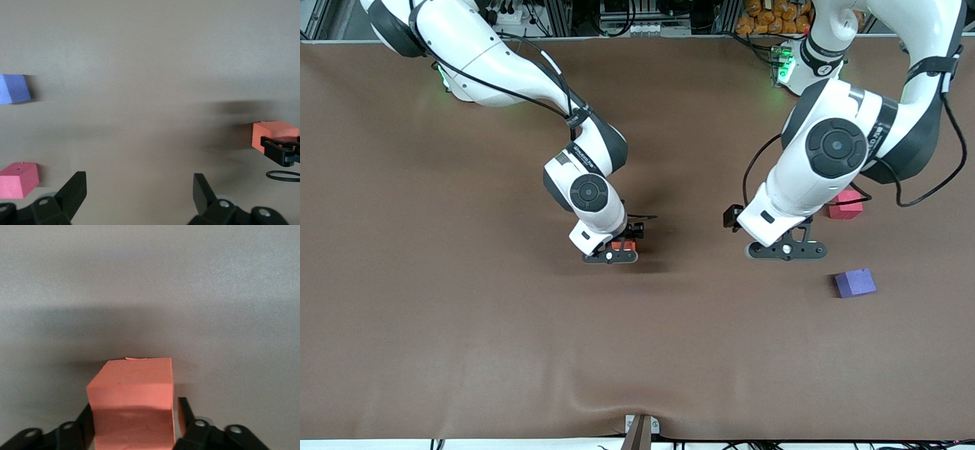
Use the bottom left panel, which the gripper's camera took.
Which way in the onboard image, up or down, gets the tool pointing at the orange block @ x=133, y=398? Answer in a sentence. Head up to aim at the orange block @ x=133, y=398.
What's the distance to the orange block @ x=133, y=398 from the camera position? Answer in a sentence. It's 4.8 inches away.
